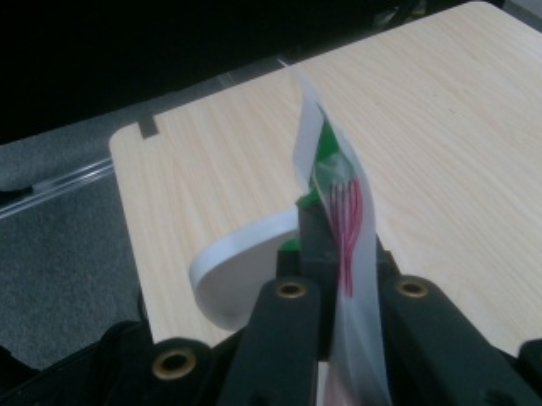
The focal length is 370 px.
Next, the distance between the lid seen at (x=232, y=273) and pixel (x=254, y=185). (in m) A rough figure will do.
0.24
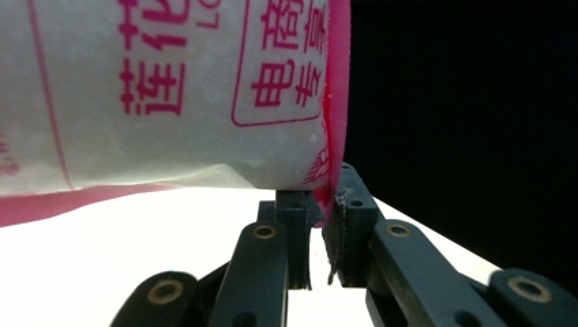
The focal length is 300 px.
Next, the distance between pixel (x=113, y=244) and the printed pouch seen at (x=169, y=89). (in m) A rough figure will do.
0.21
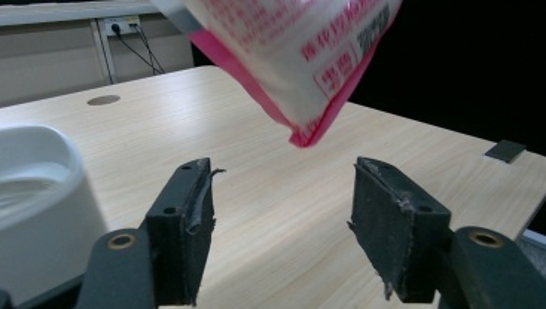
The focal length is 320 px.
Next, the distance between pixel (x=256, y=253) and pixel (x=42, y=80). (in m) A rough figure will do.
1.55
